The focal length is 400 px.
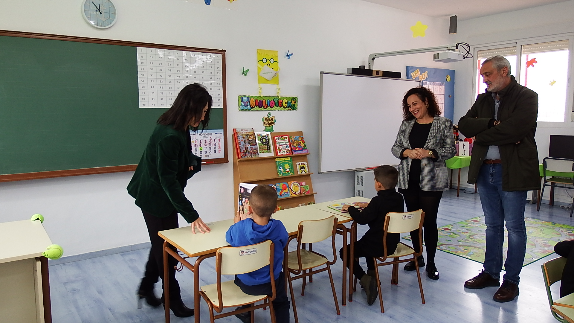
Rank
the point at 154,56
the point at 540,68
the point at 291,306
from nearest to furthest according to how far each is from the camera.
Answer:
the point at 291,306, the point at 154,56, the point at 540,68

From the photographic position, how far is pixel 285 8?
4500 millimetres

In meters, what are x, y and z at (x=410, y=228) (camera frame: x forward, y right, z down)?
(2.55, 0.80, 0.43)

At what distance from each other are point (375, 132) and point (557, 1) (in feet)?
10.3

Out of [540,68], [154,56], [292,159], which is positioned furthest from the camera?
[540,68]

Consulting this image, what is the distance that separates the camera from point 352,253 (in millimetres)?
2633

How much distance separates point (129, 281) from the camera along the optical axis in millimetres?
3033

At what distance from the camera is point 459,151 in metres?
6.17

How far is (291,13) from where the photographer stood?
455 centimetres

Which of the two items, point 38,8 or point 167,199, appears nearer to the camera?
point 167,199

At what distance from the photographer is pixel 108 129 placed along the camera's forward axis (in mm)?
3457

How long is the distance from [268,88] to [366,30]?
1784 mm

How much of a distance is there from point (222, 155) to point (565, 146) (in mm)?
4611

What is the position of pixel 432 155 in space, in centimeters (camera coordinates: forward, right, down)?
(292, 107, -5)

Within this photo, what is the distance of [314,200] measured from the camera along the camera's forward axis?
481 centimetres

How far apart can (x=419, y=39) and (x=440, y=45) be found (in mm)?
673

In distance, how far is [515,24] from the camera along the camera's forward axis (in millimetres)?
5977

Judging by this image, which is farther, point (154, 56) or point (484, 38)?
point (484, 38)

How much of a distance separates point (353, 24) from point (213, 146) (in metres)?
2.55

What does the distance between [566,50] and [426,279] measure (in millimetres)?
4516

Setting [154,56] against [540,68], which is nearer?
[154,56]

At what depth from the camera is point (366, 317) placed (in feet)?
8.20

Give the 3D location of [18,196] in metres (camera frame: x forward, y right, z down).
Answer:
(3.17, -2.15, 0.28)
